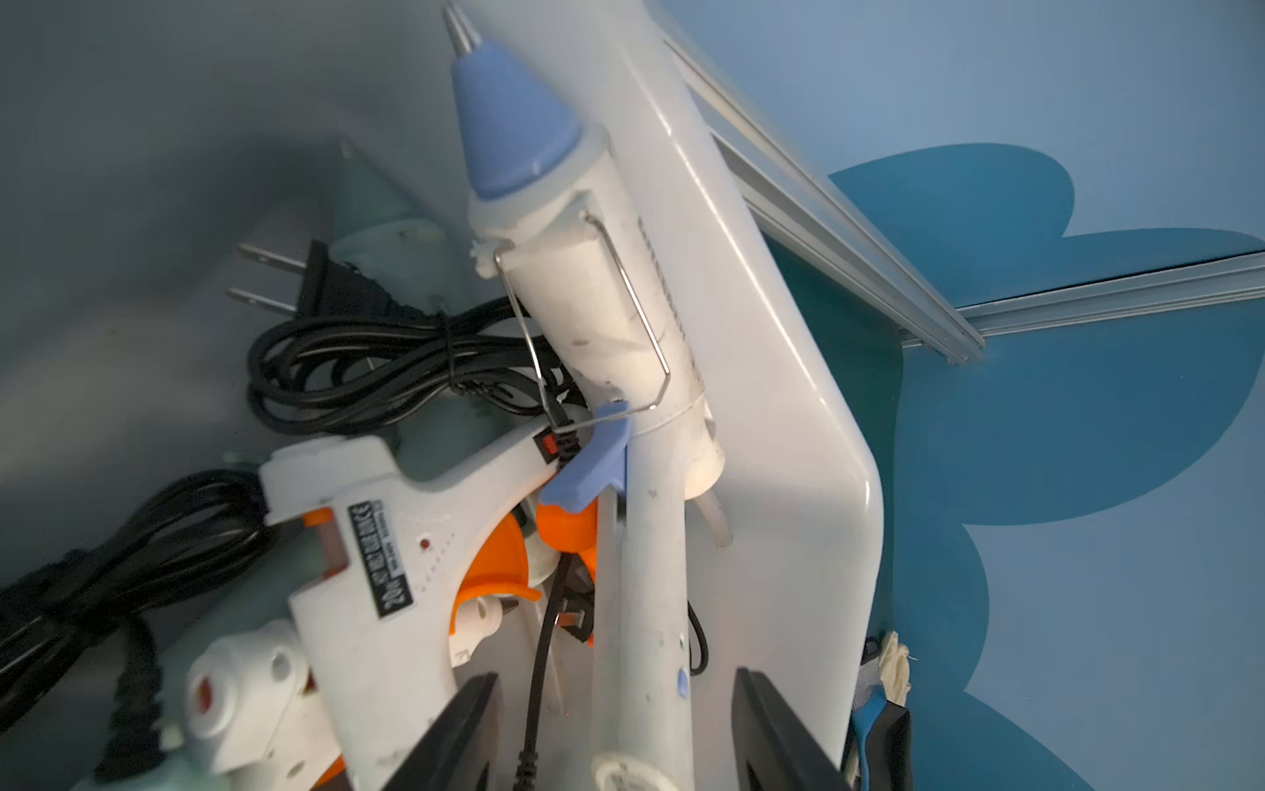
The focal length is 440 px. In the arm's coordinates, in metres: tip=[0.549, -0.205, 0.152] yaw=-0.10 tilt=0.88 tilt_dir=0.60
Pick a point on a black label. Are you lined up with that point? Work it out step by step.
Black label: at (375, 539)
Where the gripper would land if lowered straight down: (482, 599)
Error right in the picture ≈ -0.032 m
Error up in the picture ≈ 0.023 m
Picture right, in the arm's axes = (cos(yaw), sin(yaw)) = (cos(-0.10), sin(-0.10)) = (0.995, -0.100)
Picture up, in the arm's axes = (-sin(yaw), cos(yaw)) = (0.100, 0.995)
Move = error right * picture right + error up * picture up = -0.032 * (0.995, -0.100) + 0.023 * (0.100, 0.995) = (-0.030, 0.026) m
Goal = tip + move = (0.549, -0.205) + (-0.030, 0.026) = (0.519, -0.179) m
Distance to move = sqrt((-0.030)^2 + 0.026^2) = 0.040 m
Lined up (within 0.02 m)? 0.040 >= 0.02, so no
